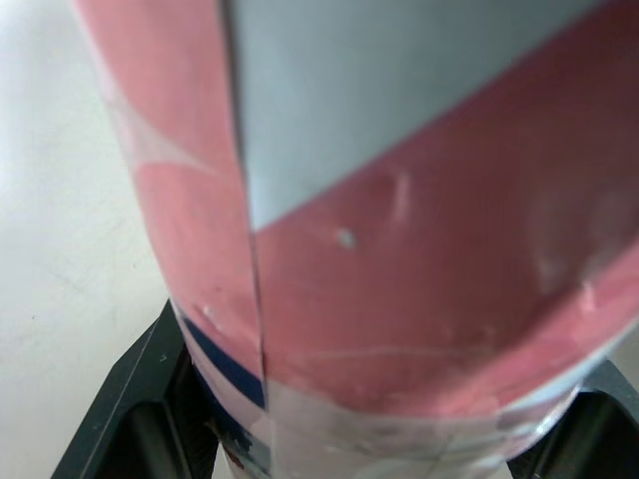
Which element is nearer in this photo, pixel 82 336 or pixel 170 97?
pixel 170 97

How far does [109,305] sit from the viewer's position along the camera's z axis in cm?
11.8

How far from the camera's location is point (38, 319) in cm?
11.8

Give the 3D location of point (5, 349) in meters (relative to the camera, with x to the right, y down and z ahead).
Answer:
(-0.095, 0.034, 0.115)

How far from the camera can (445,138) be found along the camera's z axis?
0.135 feet

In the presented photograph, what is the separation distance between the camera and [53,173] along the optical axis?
0.133 meters

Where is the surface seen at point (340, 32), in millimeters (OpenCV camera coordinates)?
(2, -22, 42)

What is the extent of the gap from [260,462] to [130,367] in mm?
27

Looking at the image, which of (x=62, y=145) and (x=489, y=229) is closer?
(x=489, y=229)

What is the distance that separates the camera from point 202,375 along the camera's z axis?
63 millimetres

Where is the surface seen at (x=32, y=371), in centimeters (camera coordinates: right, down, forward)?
(-8.5, 4.0, 11.3)

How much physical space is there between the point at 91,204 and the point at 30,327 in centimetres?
4.2

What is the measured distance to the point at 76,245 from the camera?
124mm

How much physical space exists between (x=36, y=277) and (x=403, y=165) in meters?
0.129

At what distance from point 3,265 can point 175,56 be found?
0.390ft

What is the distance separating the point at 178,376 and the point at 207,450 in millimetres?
19

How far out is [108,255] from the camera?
0.123m

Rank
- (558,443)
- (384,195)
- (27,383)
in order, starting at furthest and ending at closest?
(27,383) → (558,443) → (384,195)

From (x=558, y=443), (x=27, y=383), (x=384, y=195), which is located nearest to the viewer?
(x=384, y=195)

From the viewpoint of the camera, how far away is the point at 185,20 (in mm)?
44

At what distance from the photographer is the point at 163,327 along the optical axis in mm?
69

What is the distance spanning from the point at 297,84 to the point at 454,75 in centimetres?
1.7

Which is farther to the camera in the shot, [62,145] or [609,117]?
[62,145]
